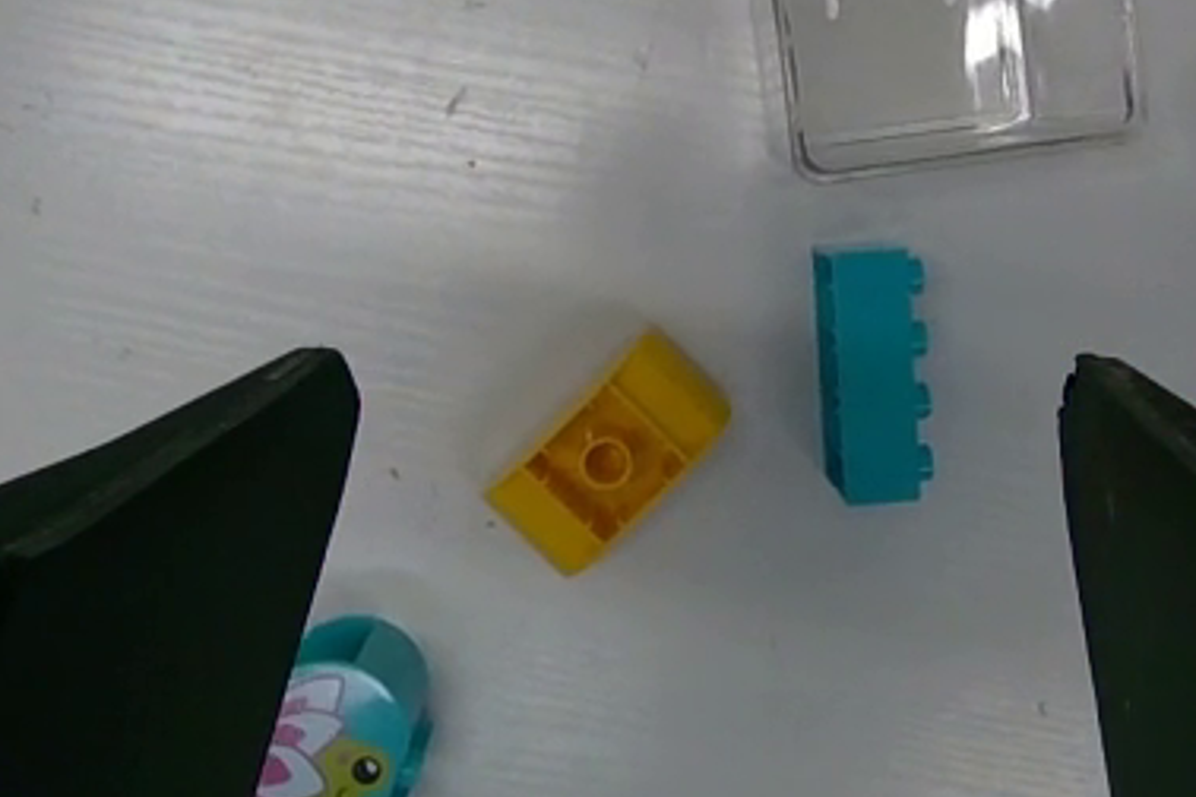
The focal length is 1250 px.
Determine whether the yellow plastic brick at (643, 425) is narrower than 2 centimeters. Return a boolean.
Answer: False
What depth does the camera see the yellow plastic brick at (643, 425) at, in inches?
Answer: That's 12.3 inches.
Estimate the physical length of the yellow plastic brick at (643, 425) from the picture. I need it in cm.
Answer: It comes to about 6.0 centimeters.
